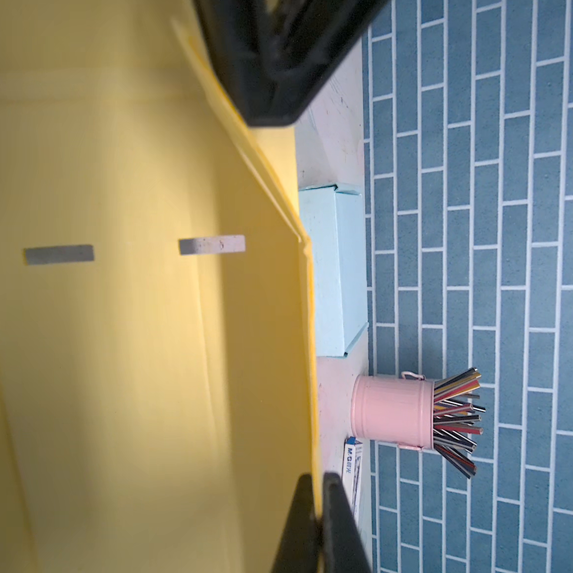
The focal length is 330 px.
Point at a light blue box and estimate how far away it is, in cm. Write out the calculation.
Pixel: (331, 206)
Opposite edges: (330, 185), (342, 355)
Apparent size = sqrt((342 - 330)^2 + (355 - 185)^2) = 170 px
Real size ≈ 15.1 cm
Depth = focal length * real size / apparent size = 330 * 15.1 / 170 = 29.3 cm
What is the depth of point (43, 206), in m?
0.104
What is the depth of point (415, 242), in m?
0.596
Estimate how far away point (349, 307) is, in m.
0.348
